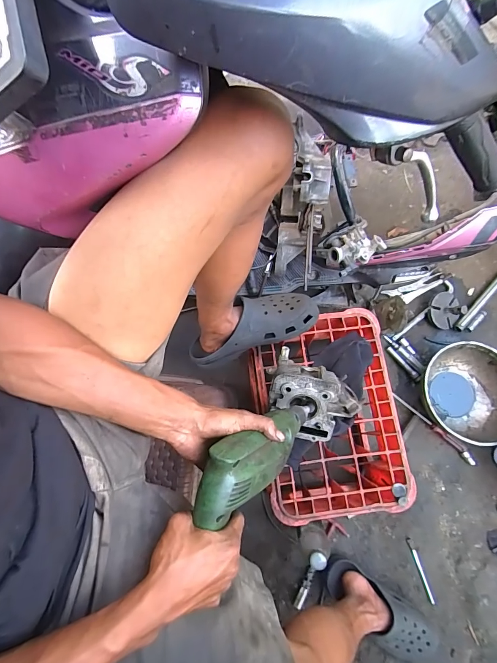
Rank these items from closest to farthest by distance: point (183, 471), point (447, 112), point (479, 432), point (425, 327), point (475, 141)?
point (447, 112)
point (475, 141)
point (183, 471)
point (479, 432)
point (425, 327)

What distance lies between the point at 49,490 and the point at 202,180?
312mm

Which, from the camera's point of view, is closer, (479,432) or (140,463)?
(140,463)

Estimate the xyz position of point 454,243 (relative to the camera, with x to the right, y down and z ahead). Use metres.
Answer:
(0.416, -0.177, 0.696)

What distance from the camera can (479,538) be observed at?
875mm

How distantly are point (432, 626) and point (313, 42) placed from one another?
43.81 inches

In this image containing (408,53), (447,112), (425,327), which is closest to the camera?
(408,53)

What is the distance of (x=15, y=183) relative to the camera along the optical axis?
1.100ft

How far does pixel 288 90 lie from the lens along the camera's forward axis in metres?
0.242

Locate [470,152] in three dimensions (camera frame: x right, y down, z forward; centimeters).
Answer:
(22.0, -17.8, 34.3)

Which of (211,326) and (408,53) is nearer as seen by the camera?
(408,53)

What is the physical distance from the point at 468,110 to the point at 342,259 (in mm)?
484

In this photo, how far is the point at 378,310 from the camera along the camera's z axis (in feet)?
2.863

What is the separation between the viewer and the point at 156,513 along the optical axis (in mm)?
398

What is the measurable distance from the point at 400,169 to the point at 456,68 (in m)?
0.974

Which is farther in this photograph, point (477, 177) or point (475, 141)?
point (477, 177)

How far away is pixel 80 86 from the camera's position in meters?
0.266

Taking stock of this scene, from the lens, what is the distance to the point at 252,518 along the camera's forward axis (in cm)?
84.1

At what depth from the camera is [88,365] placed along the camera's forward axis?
33.0 centimetres

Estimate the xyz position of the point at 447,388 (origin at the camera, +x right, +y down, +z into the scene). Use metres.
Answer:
(0.552, 0.159, 0.953)

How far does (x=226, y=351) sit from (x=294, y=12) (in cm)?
52.6

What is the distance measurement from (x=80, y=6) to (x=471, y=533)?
1.212 m

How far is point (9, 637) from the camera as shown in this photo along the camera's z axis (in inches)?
11.01
